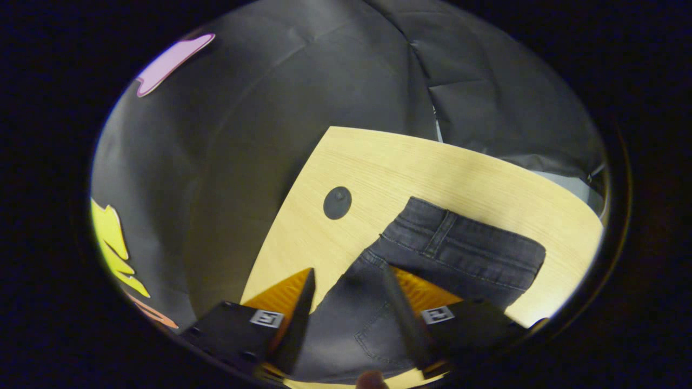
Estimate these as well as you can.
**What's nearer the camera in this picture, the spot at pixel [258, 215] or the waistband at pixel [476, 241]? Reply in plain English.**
Between the spot at pixel [258, 215] and the waistband at pixel [476, 241], the one closer to the camera is the waistband at pixel [476, 241].

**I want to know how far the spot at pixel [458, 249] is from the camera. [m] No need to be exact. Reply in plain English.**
The spot at pixel [458, 249] has a depth from the camera of 0.13 metres.

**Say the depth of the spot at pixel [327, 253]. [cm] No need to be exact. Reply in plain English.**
From the viewpoint of this photo, the spot at pixel [327, 253] is 25 centimetres away.

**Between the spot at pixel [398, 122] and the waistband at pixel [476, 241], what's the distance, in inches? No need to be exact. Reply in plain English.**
As the crow flies, the spot at pixel [398, 122] to the waistband at pixel [476, 241] is 16 inches.

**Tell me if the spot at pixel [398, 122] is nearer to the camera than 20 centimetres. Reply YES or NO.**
NO

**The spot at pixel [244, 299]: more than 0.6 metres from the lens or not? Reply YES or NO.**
NO

